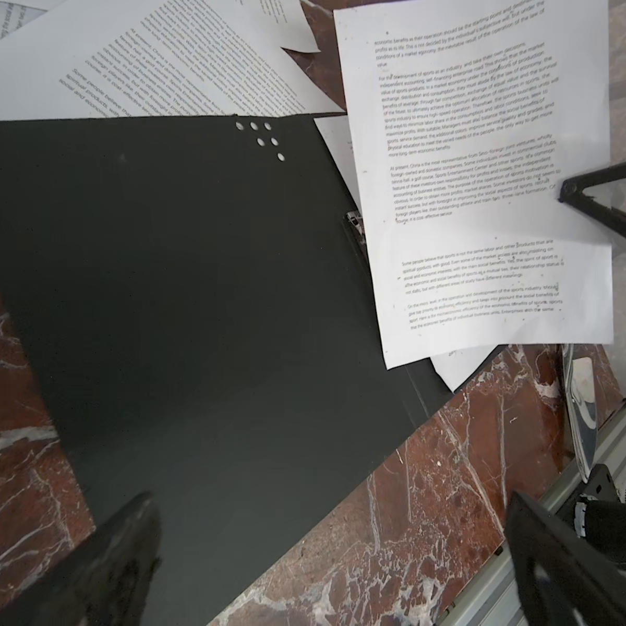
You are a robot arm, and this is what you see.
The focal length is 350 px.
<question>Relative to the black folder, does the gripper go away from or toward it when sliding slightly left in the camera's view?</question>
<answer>Toward</answer>
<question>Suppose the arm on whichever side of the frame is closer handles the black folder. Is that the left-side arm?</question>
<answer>Yes</answer>
